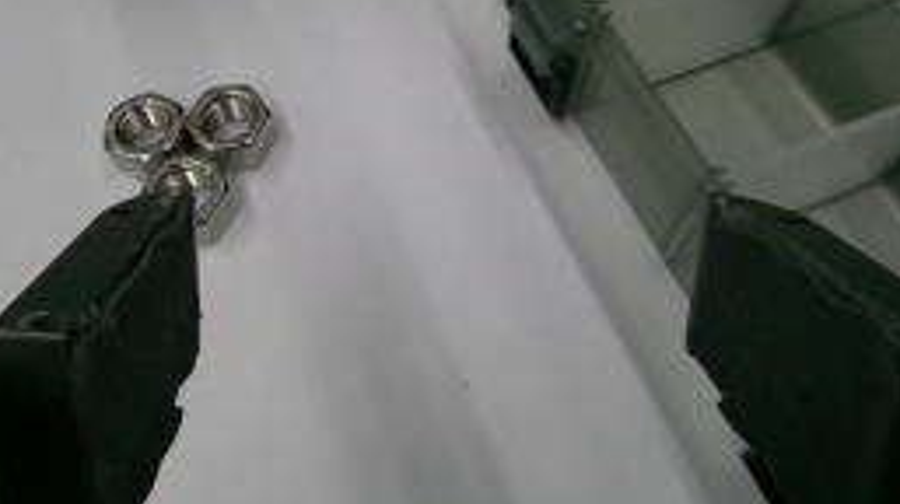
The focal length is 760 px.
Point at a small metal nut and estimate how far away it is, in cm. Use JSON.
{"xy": [141, 134], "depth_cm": 21.2}
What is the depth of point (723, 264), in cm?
9.1
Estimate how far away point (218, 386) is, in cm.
18.0
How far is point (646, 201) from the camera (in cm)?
18.5
